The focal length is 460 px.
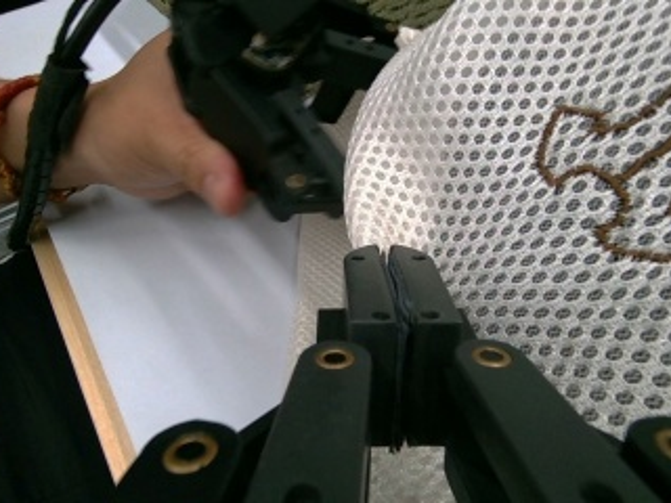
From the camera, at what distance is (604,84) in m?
0.10

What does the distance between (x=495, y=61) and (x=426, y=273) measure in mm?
69

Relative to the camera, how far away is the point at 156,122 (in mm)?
186

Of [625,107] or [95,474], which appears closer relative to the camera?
[625,107]

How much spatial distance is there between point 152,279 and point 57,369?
10.9 cm

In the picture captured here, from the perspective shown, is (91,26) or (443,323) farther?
(91,26)

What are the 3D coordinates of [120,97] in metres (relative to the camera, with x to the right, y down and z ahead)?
(-0.091, -0.066, 0.195)

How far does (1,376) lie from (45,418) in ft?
0.13

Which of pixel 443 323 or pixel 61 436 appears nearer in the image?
pixel 443 323

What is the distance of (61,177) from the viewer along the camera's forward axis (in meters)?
0.24

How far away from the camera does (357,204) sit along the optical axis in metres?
0.14

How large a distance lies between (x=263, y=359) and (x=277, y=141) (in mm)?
104

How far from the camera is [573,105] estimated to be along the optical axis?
0.11 meters

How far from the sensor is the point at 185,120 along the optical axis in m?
0.18

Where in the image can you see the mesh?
(573, 273)

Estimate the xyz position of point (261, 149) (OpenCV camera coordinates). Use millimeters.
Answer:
(-26, -36, 162)

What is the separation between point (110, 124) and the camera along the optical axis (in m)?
0.20

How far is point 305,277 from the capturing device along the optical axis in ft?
0.76
